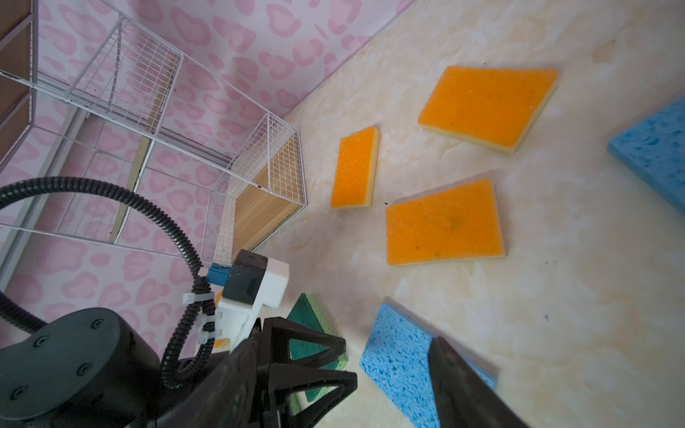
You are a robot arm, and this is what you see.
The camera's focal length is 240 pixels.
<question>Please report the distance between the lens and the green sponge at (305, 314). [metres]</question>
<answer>0.356 m.</answer>
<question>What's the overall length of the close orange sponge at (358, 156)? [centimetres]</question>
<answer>11.5 cm.</answer>
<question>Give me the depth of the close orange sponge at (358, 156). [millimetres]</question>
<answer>364 mm.</answer>
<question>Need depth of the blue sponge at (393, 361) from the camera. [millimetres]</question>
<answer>256 mm.</answer>
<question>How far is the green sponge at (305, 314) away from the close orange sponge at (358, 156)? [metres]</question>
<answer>0.235 m.</answer>
